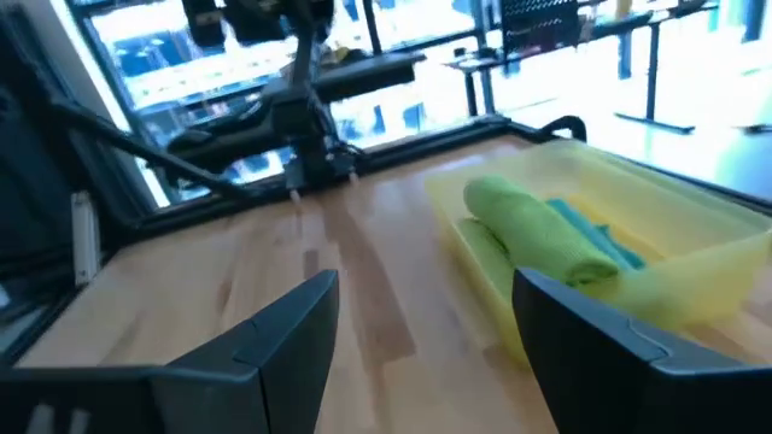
Query: What forward advance puts the fingertips level with the lime-green towel @ (548, 247)?
Result: 6.1 inches
Query: Is the lime-green towel @ (548, 247) leftward or rightward of the gripper?
Result: right
